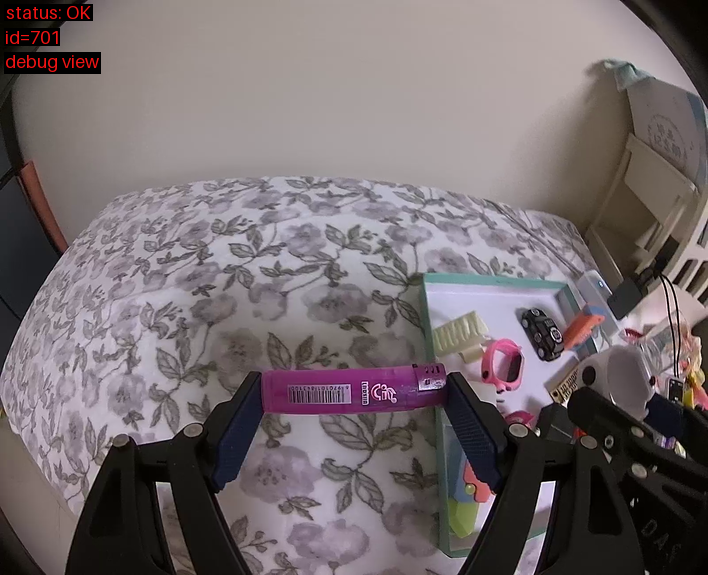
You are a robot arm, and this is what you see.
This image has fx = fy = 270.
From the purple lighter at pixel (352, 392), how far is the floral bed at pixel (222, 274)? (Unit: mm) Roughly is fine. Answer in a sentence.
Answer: The floral bed at pixel (222, 274) lies at a distance from the purple lighter at pixel (352, 392) of about 306mm.
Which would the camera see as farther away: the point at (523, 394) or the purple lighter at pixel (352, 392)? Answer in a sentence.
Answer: Between the point at (523, 394) and the purple lighter at pixel (352, 392), the more distant from the lens is the point at (523, 394).
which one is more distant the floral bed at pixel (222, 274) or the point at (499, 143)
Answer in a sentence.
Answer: Between the floral bed at pixel (222, 274) and the point at (499, 143), the one lying at greater depth is the point at (499, 143).
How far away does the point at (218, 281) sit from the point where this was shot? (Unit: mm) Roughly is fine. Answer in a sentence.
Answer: In this image, the depth of the point at (218, 281) is roughly 335mm.
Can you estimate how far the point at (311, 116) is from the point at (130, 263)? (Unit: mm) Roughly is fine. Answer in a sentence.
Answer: A string stretched from the point at (130, 263) to the point at (311, 116) would measure 432mm.
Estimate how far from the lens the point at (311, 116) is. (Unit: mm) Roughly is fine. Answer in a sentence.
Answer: From where the picture was taken, the point at (311, 116) is about 419mm away.
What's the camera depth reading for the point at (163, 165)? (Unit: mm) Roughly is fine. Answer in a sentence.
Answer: The distance between the lens and the point at (163, 165) is 507mm.
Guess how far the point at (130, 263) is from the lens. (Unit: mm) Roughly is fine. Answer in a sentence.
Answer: In camera coordinates, the point at (130, 263) has a depth of 366mm.
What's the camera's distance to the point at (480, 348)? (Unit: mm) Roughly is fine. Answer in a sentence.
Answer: The camera sees the point at (480, 348) at a depth of 267mm.
